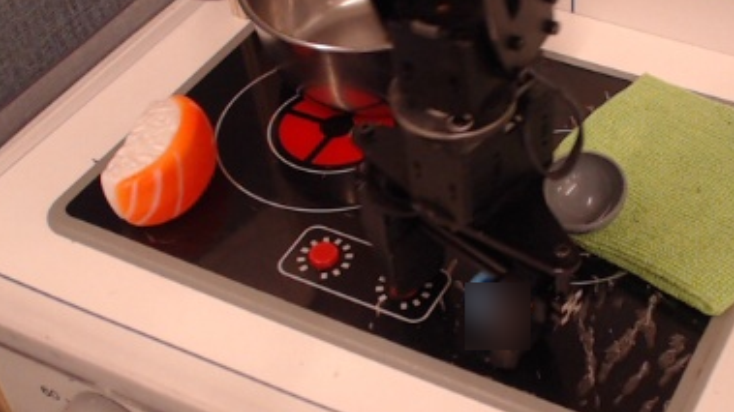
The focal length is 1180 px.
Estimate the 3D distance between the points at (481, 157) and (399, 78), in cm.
3.8
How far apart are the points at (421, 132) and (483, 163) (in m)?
0.028
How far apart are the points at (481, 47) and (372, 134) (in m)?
0.089
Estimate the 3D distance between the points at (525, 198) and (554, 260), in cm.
3.0
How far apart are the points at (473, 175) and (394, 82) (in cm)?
3.9
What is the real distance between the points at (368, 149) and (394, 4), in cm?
8.4
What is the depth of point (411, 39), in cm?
34.9
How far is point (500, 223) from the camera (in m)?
0.394
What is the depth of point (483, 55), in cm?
35.3
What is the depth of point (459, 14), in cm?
34.4
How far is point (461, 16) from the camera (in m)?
0.343
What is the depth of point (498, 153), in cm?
38.7
